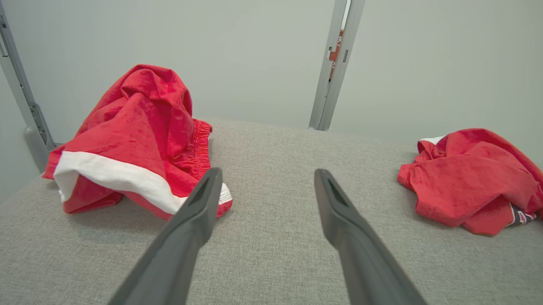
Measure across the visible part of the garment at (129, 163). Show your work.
Real span ≈ 16.3 cm
Edges: (88, 210), (190, 97)
Span in pixels = √((190 - 88)² + (210 - 97)²) = 152 px
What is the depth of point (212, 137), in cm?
40.0
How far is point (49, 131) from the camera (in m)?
0.86
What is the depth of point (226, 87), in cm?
76.1
